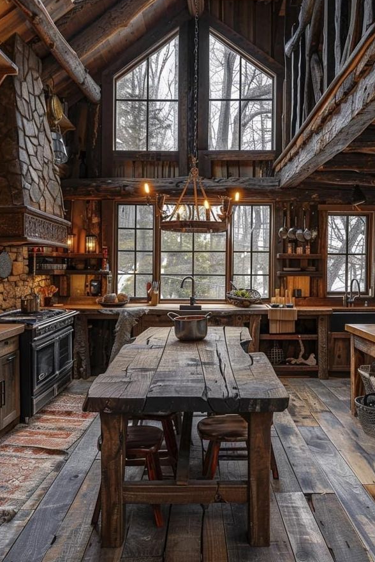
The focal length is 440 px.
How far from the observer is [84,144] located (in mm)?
6741

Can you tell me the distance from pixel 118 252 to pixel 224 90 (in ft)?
9.82

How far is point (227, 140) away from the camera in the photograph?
674 centimetres

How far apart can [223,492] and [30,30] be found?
16.6ft

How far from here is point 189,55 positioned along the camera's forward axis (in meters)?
6.70

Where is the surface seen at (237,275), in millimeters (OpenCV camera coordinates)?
(773, -89, 6716)

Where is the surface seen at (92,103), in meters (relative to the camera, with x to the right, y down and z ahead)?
(-1.45, -2.70, 6.71)

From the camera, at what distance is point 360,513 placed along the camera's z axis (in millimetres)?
2644

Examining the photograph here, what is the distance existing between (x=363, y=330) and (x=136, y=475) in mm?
2483

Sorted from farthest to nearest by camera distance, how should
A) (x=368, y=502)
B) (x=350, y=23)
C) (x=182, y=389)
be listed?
1. (x=350, y=23)
2. (x=368, y=502)
3. (x=182, y=389)

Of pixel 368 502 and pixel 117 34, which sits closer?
pixel 368 502

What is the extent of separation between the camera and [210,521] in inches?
102

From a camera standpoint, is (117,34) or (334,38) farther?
(117,34)

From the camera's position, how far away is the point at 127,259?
6.73 metres

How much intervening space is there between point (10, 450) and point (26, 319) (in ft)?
4.53

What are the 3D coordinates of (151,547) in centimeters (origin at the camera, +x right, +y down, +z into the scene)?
(-19, 143, 235)

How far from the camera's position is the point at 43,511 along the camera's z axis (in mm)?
2727

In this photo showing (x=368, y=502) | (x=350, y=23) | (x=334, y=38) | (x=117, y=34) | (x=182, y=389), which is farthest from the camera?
(x=117, y=34)

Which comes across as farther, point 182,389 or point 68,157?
point 68,157

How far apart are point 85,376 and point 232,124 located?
433 cm

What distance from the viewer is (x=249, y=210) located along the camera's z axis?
22.0 ft

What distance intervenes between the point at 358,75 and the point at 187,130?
152 inches

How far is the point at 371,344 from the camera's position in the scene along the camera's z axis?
163 inches
